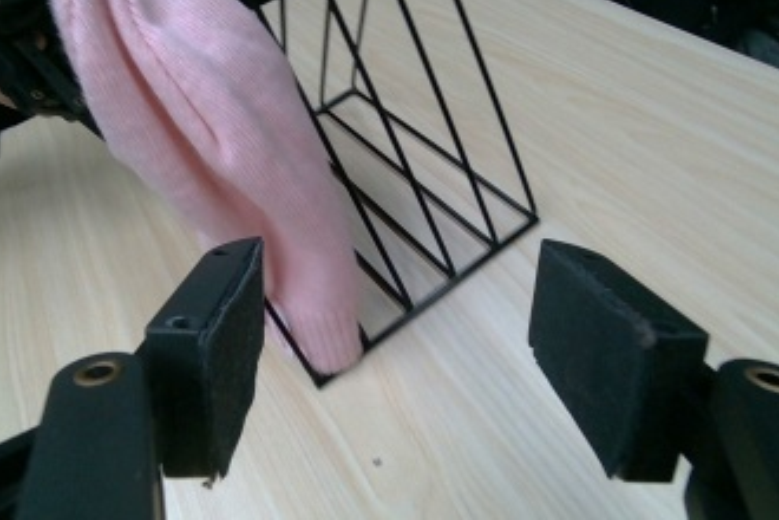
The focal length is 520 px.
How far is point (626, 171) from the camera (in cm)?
31.7
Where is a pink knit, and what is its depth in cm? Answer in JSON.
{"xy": [180, 65], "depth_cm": 17.4}
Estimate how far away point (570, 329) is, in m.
0.089
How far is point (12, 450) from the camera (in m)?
0.063
